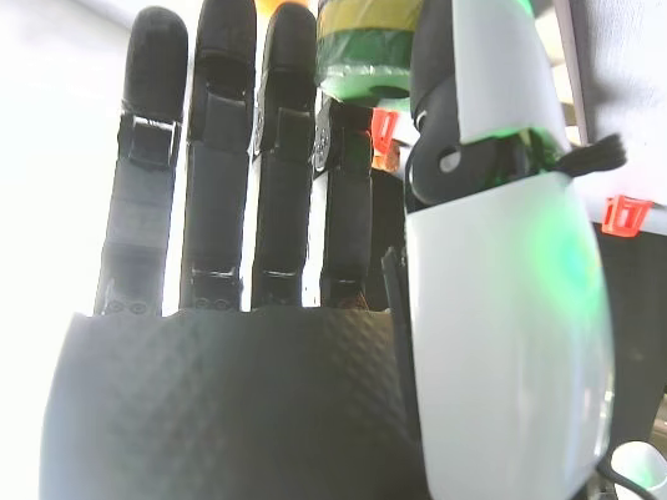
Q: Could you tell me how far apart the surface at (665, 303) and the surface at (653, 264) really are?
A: 0.097 metres
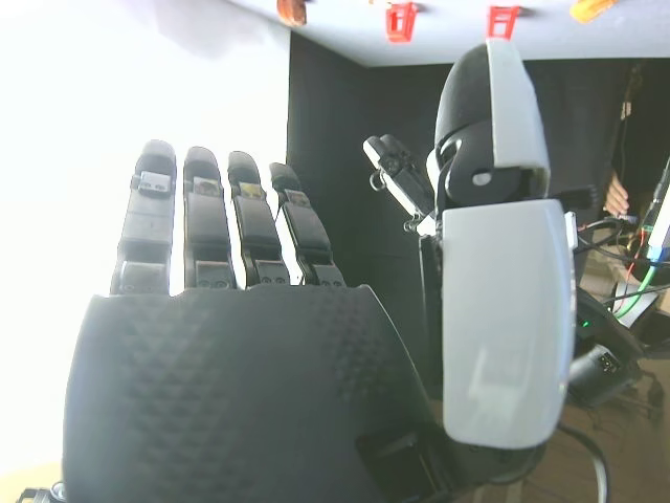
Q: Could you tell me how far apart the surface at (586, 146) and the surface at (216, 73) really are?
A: 0.952 metres
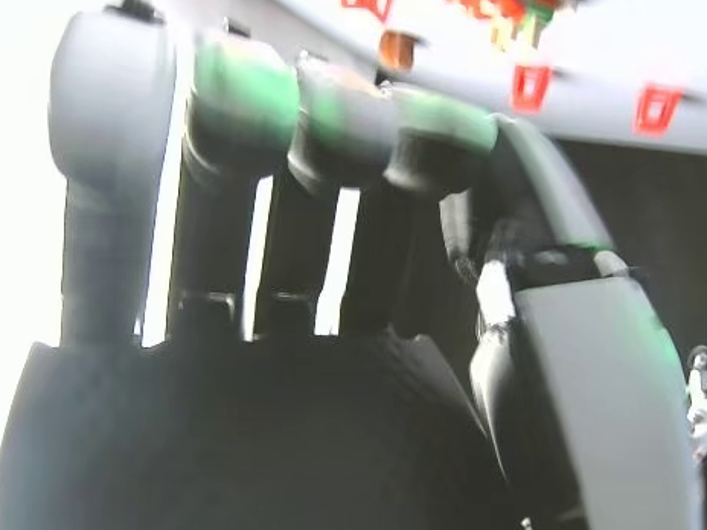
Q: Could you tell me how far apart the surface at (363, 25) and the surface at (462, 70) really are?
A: 0.146 metres
